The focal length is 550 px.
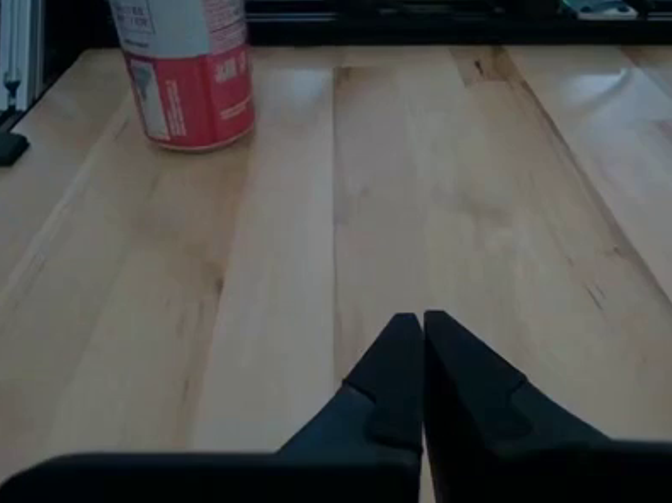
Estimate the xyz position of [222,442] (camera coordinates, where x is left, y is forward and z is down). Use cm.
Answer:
(3.6, 18.0, 6.1)

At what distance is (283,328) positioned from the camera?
0.216m

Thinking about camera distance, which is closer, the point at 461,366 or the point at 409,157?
the point at 461,366

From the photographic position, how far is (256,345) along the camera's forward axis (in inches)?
8.27

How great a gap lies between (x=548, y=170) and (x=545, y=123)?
58mm

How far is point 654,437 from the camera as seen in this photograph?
17.7 cm

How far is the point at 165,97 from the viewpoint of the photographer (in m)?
0.291

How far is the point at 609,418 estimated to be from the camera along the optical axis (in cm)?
18.3

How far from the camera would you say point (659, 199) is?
0.913ft

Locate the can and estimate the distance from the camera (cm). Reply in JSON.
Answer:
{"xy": [174, 34], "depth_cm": 26.6}

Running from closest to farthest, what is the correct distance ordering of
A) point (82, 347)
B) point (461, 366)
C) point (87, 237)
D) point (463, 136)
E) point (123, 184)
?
point (461, 366) → point (82, 347) → point (87, 237) → point (123, 184) → point (463, 136)

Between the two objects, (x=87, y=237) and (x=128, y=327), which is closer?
(x=128, y=327)

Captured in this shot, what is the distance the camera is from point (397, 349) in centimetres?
8.7

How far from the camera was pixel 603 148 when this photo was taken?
0.318 metres

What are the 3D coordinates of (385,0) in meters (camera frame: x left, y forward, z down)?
(-0.040, 0.437, -0.200)

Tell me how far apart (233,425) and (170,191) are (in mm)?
147

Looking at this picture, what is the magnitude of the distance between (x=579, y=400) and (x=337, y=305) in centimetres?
9.5

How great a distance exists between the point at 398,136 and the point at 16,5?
0.890ft
